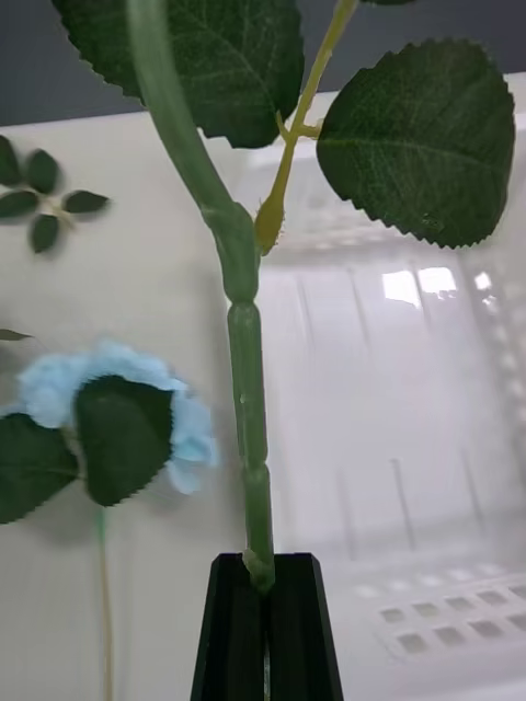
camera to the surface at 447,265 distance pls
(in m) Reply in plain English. The surface at 447,265 appears at a camera distance of 0.409 m.
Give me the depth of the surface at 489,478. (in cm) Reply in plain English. Seen from the camera, the surface at 489,478 lies at a depth of 36.1 cm.
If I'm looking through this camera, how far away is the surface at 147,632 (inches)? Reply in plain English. The depth of the surface at 147,632 is 13.4 in.
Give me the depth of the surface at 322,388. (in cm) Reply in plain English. In this image, the depth of the surface at 322,388 is roughly 38.0 cm.
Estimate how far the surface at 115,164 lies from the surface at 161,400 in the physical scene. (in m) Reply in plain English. distance from the surface at 161,400 to the surface at 115,164 is roughly 0.288 m
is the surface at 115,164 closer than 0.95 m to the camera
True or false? True
